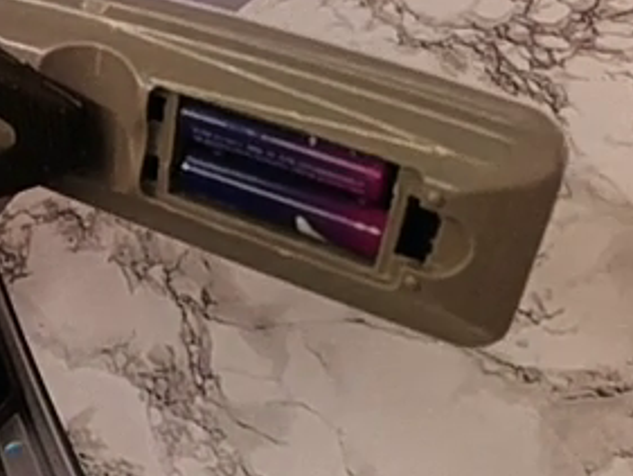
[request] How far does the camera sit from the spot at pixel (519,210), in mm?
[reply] 129
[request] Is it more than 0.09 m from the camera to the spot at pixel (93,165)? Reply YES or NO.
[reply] YES.
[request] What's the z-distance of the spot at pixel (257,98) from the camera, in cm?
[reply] 13.8
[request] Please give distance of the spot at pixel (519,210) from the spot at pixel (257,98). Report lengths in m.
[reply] 0.050
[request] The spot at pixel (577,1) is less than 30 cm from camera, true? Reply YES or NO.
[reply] NO.
